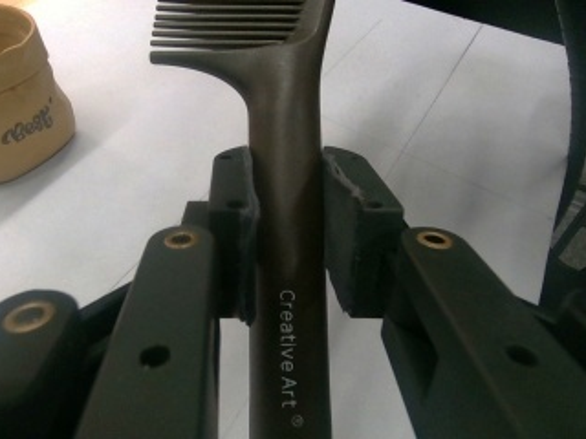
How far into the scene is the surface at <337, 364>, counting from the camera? I'd estimate 7.8 in.
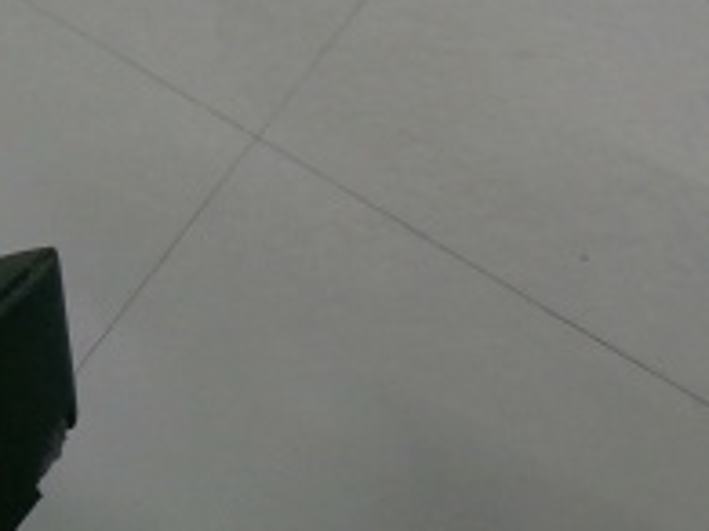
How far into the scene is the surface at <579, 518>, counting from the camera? I'd estimate 6.2 in.
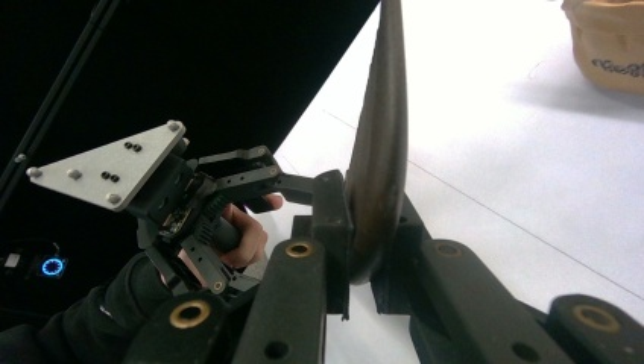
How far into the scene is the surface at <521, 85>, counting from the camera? I'd estimate 10.3 in.
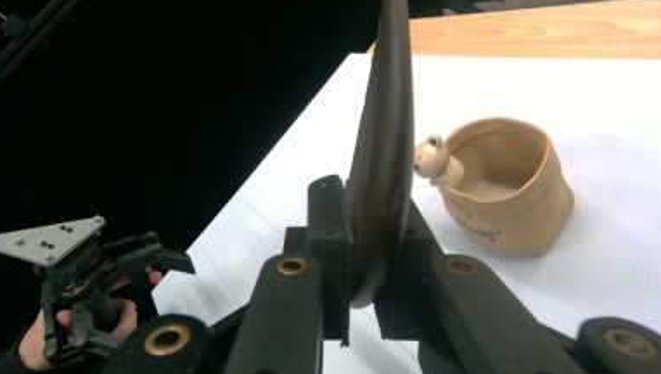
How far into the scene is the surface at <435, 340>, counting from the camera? I'd estimate 2.8 in.
